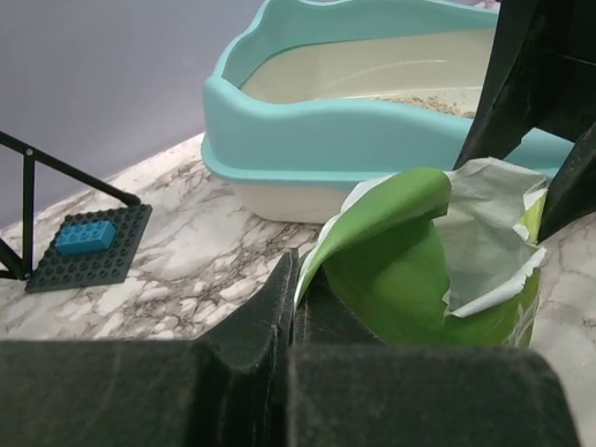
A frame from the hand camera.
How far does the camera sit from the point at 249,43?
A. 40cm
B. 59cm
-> B
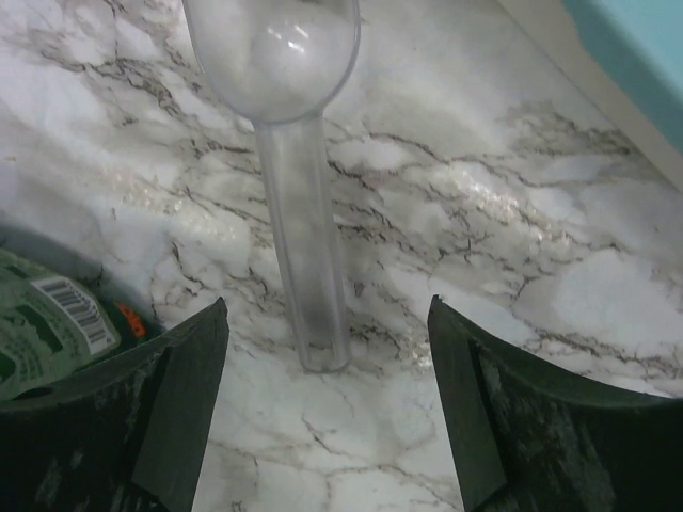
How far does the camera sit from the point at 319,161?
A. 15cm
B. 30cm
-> A
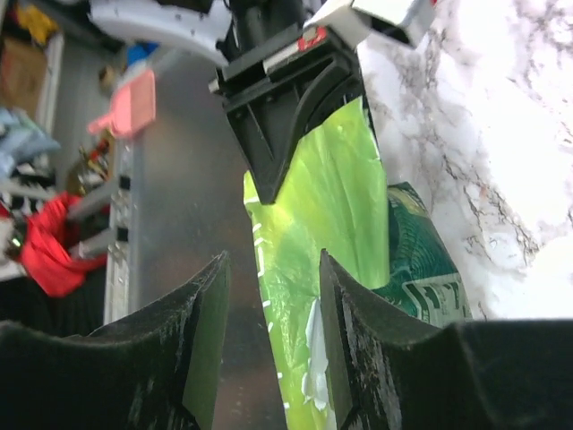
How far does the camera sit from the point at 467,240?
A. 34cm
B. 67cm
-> A
